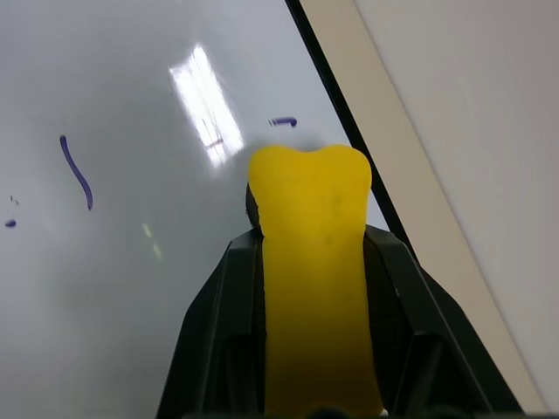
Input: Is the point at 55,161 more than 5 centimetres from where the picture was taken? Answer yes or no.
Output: yes
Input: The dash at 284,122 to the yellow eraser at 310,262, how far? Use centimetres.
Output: The distance is about 6.4 centimetres.
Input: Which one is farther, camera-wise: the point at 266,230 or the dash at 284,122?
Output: That would be the dash at 284,122.
